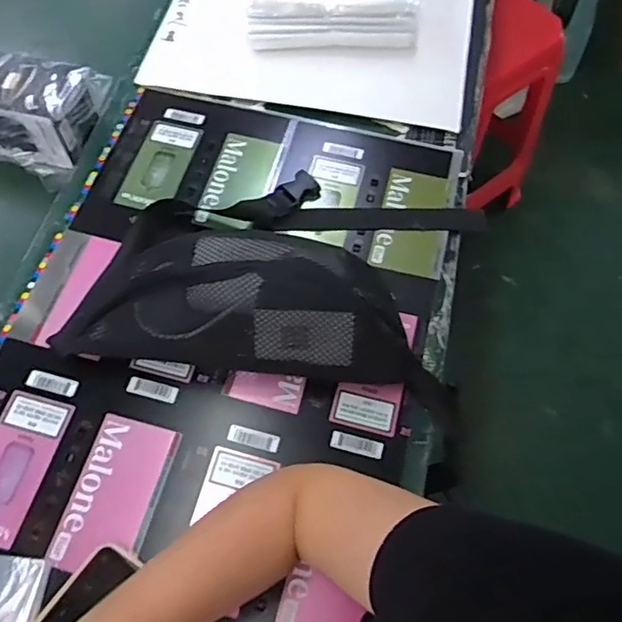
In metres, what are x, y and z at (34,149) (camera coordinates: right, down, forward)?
(-0.285, -0.166, 0.593)

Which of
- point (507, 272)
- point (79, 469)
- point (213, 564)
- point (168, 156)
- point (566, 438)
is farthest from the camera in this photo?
point (507, 272)

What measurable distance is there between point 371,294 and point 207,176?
23.8 cm

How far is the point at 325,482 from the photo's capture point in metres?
0.38

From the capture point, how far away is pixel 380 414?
1.596 ft

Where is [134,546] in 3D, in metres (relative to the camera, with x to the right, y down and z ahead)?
(-0.135, 0.180, 0.440)

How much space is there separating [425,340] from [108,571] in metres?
0.31

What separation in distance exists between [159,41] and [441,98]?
1.125 ft

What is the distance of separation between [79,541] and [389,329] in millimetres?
291

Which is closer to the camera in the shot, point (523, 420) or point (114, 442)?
point (114, 442)

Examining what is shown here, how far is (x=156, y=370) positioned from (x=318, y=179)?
10.01 inches

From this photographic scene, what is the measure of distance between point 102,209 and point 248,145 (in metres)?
0.17

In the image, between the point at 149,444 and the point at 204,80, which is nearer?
the point at 149,444

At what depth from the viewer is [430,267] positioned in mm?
551

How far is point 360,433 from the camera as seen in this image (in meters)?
0.48

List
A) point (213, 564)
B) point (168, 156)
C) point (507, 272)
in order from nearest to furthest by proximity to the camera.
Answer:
point (213, 564) → point (168, 156) → point (507, 272)

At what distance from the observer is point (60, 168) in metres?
0.60

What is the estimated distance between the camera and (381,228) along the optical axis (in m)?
0.57

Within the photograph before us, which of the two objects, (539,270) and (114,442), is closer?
(114,442)

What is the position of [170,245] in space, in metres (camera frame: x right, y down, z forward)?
(-0.131, -0.061, 0.538)

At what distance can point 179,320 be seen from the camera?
51.2 cm

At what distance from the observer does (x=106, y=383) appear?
49.5 centimetres

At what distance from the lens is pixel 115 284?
0.51 meters
